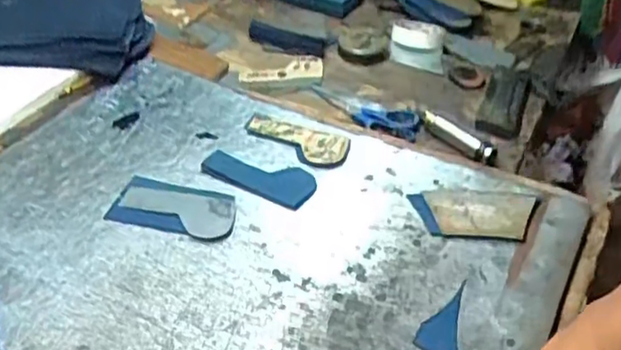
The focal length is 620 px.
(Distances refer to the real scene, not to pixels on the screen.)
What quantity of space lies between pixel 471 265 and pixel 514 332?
3.09 inches

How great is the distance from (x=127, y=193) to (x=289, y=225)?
18.7 centimetres

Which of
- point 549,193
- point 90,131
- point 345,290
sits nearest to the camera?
point 345,290

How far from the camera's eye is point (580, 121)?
48.69 inches

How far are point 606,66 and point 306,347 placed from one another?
37.95 inches

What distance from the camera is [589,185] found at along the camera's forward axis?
1.192 meters

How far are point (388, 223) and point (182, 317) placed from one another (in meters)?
0.234

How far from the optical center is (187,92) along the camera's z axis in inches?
32.75

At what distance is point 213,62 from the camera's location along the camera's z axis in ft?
2.933

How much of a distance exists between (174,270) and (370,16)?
584 mm

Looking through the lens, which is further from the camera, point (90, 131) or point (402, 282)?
point (90, 131)

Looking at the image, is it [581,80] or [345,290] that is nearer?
[345,290]

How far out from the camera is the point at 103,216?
25.67 inches

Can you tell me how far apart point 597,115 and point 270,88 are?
0.717 meters

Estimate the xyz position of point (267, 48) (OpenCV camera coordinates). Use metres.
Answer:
(-0.067, -0.197, 0.954)

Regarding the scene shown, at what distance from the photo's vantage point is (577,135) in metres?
1.241

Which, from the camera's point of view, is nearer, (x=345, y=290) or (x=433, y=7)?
(x=345, y=290)

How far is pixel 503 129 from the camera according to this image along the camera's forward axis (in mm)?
826

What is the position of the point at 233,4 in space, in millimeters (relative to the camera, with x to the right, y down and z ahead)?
(-129, -286, 1035)

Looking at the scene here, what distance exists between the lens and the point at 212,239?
0.635m

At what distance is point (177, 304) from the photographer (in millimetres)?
579

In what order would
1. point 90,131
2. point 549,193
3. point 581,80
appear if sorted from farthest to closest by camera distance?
1. point 581,80
2. point 90,131
3. point 549,193

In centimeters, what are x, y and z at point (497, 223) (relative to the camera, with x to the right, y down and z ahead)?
(19.3, 5.1, 63.8)
